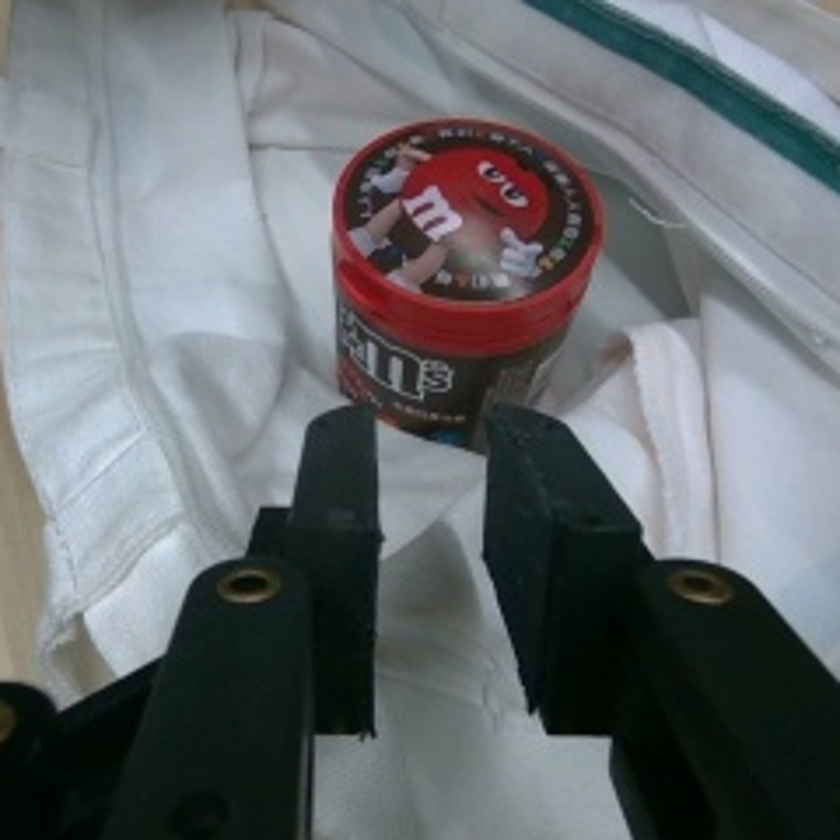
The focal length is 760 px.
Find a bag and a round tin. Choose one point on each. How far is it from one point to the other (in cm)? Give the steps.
Bag: at (806, 376), depth ~ 18.9 cm
Round tin: at (467, 218), depth ~ 17.5 cm
Difference in the image plane ~ 9.3 cm
Depth difference = 18.9 - 17.5 = 1.4 cm
Straight-line distance = sqrt(difference in the image plane**2 + depth difference**2) = sqrt(9.3**2 + 1.4**2) = 9.4 cm
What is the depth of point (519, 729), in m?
0.161
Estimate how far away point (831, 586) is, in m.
0.169
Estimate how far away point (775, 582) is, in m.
0.171
